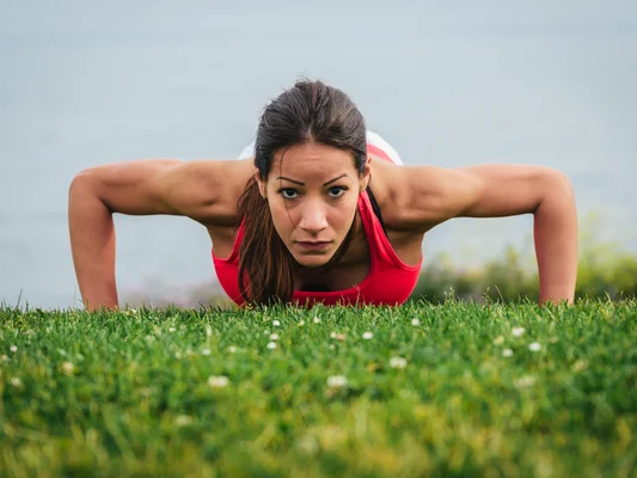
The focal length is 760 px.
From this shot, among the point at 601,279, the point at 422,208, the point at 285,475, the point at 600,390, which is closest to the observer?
the point at 285,475

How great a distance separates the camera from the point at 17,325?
5823mm

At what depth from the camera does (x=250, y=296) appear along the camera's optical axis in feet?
21.9

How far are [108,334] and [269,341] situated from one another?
4.17ft

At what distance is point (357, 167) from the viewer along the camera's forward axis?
5657 mm

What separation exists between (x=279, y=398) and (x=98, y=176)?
441 centimetres

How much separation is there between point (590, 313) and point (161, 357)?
299 centimetres

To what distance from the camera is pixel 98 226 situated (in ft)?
23.7

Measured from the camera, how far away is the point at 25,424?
3.36 m

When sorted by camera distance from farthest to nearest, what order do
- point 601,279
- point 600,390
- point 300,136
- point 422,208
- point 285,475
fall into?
1. point 601,279
2. point 422,208
3. point 300,136
4. point 600,390
5. point 285,475

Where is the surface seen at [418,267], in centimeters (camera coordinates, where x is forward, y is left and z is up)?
(727, -96, -27)

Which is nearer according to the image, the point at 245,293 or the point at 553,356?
the point at 553,356

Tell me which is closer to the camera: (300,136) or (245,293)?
(300,136)

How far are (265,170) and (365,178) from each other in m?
0.80

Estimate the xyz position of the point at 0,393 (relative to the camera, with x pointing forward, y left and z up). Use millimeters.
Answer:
(3731, 1570, -764)

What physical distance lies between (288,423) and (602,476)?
1208 mm

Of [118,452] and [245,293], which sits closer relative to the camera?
[118,452]

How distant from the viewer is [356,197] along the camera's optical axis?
5665 millimetres

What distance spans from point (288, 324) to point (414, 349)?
1279mm

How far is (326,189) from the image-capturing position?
5.44m

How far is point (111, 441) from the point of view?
3.11m

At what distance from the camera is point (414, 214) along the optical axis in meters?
6.44

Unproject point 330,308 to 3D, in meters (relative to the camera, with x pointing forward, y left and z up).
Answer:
(5.84, -0.09, -0.54)
